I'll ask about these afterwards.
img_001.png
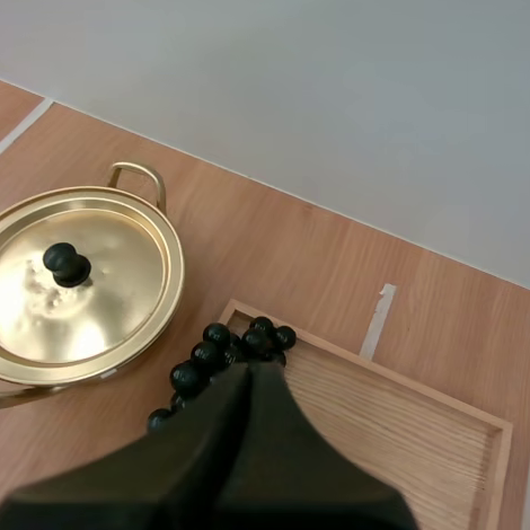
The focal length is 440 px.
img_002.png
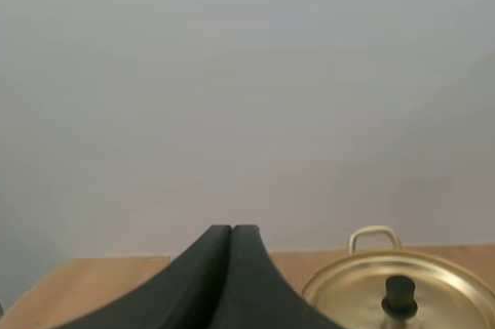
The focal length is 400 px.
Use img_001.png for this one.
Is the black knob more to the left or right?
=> Left.
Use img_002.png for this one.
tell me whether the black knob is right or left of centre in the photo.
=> Right.
